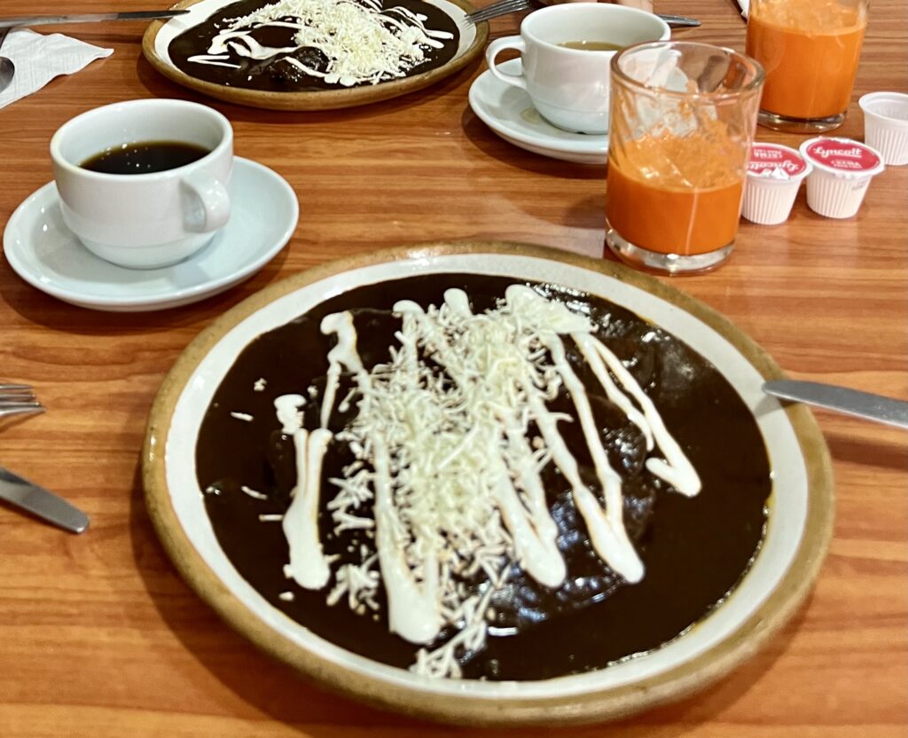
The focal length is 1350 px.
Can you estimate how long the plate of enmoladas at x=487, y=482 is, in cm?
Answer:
roughly 26.9 centimetres
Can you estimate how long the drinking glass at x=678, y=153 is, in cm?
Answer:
roughly 11.3 centimetres
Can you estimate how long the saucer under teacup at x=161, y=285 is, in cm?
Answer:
roughly 14.0 centimetres
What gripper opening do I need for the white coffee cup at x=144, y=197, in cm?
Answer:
roughly 8.2 centimetres
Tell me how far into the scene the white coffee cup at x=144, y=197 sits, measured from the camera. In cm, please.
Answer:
roughly 62.0 centimetres
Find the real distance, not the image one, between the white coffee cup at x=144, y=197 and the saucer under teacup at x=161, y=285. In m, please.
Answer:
roughly 0.047 metres
